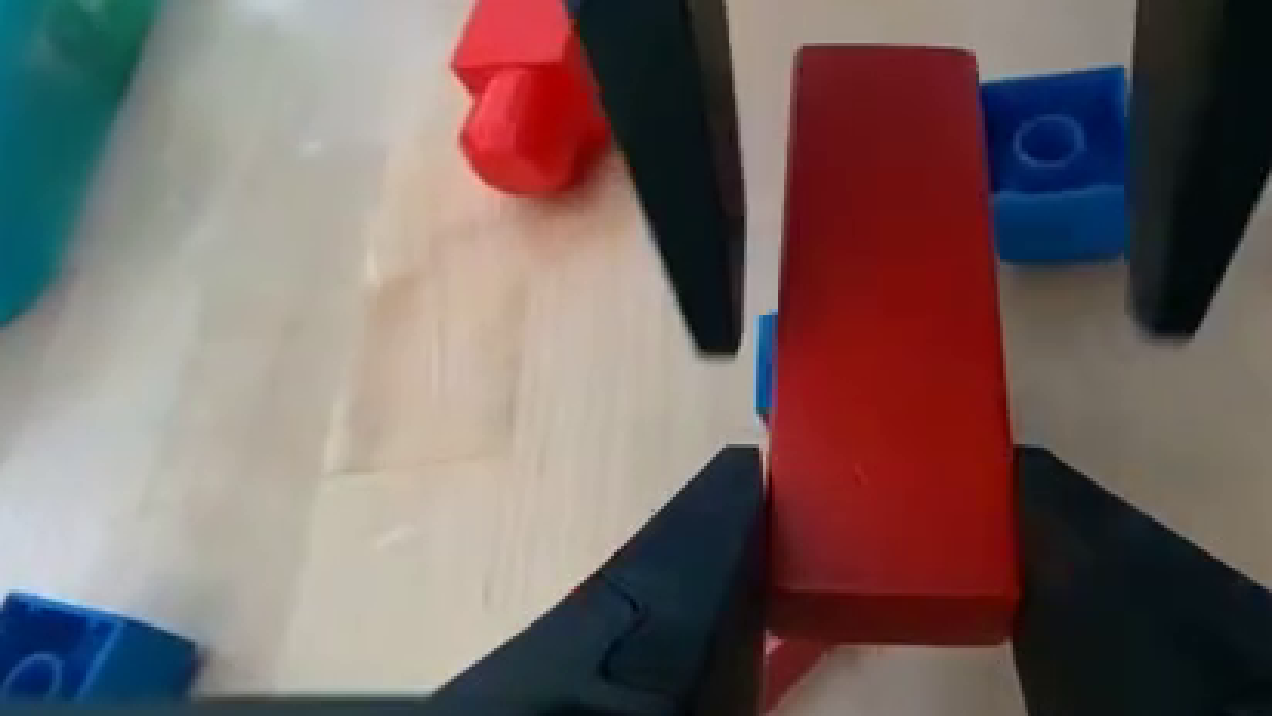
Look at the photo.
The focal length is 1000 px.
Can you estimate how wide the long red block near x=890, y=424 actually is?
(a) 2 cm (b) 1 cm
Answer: (a)
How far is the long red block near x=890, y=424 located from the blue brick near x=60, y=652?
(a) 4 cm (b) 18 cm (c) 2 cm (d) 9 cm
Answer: (b)
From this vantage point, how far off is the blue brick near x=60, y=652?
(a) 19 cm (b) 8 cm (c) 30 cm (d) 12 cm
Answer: (a)
